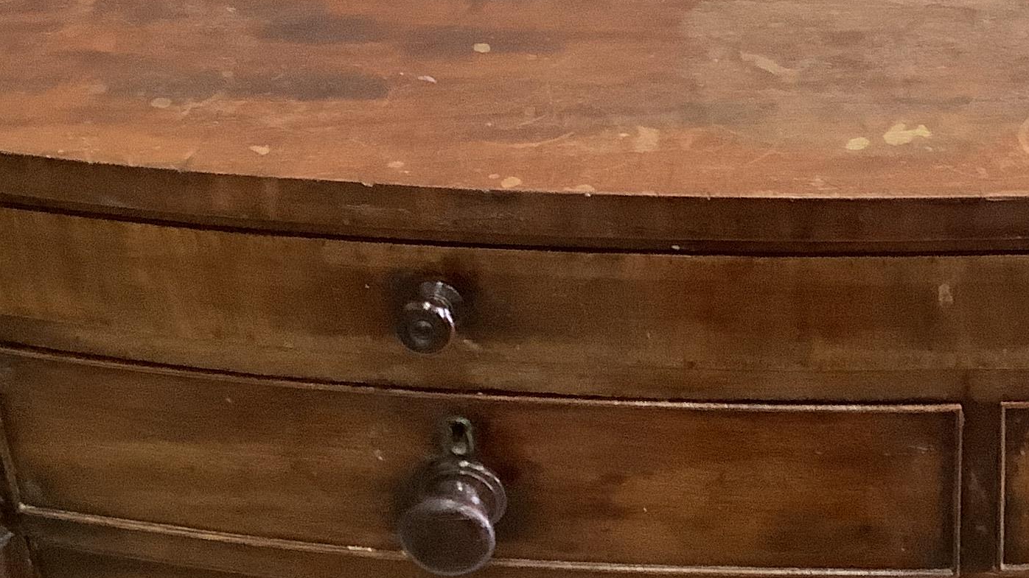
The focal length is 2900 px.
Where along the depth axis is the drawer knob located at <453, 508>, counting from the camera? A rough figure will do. 1.4m
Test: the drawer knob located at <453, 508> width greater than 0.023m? yes
